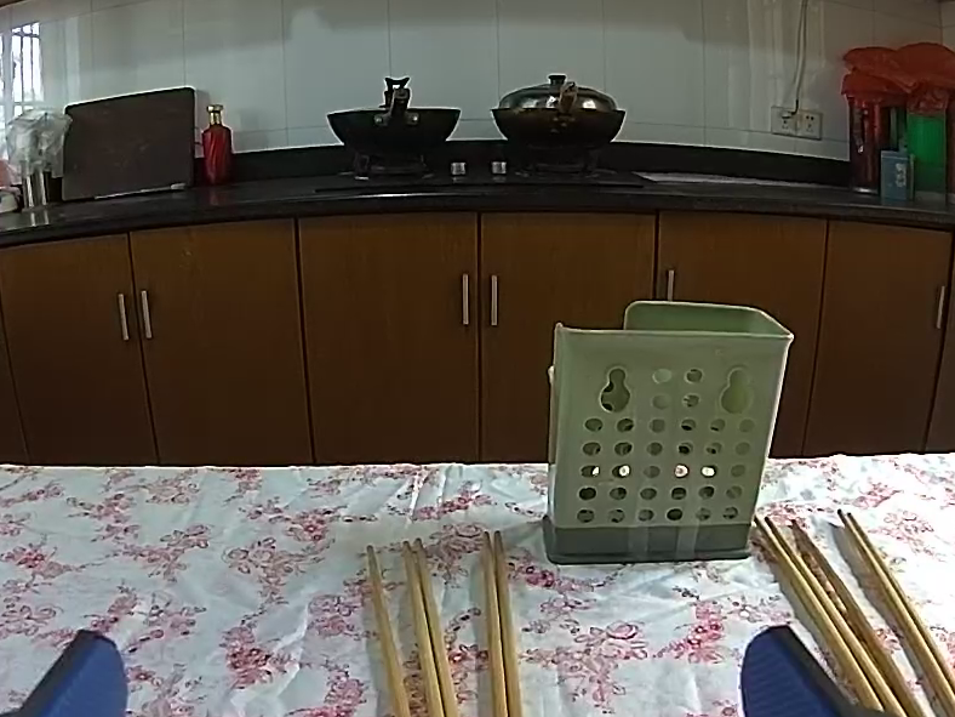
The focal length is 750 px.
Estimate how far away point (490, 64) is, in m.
1.891
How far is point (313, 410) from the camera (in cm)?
165.0
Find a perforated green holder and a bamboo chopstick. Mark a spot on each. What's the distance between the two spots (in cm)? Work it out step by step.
Perforated green holder: pixel (667, 404), depth ≈ 39.7 cm
Bamboo chopstick: pixel (383, 624), depth ≈ 37.9 cm
Offset in the image plane ≈ 19.2 cm
Depth offset = 39.7 - 37.9 = 1.8 cm
Total distance = sqrt(offset in the image plane^2 + depth offset^2) = sqrt(19.2^2 + 1.8^2) = 19.3 cm
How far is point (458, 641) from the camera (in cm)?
37.1
